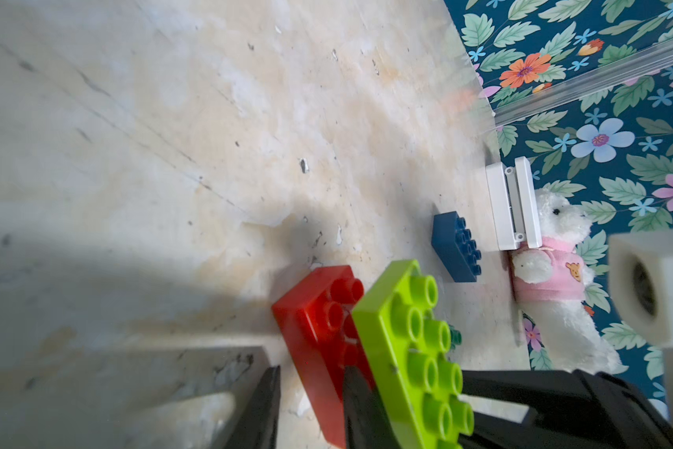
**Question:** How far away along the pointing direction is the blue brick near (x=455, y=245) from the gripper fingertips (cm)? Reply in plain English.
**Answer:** Along the tool axis, the blue brick near (x=455, y=245) sits beyond the tool tip by 12.0 cm.

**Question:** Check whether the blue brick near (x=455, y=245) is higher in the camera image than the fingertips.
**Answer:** Yes.

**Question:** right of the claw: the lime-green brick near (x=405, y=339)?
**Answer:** yes

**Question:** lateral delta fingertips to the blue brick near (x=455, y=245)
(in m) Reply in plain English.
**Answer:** Laterally, the blue brick near (x=455, y=245) lies away from the gripper tips by 0.113 m right.

